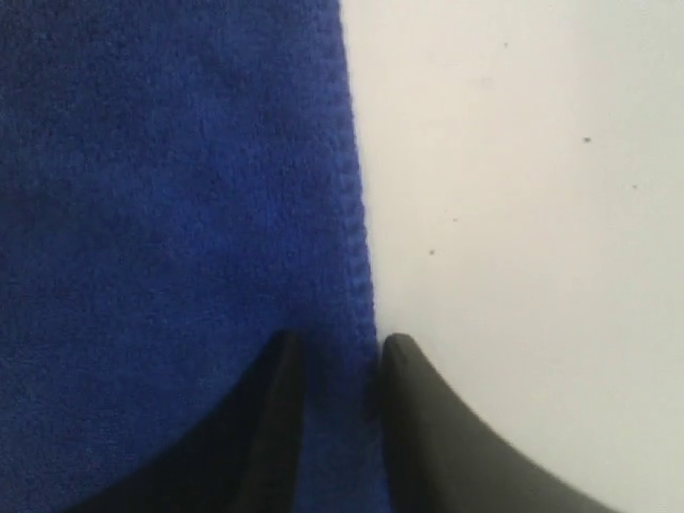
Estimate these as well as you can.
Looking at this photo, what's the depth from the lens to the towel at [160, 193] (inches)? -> Approx. 4.8in.
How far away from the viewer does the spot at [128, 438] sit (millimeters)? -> Approx. 130mm.
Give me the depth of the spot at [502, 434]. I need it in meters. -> Approx. 0.126m.
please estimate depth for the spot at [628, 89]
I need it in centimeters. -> Approx. 11.0cm.
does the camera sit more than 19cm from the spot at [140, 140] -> Nope.
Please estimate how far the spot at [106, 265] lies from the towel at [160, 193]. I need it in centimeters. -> Approx. 2.2cm.
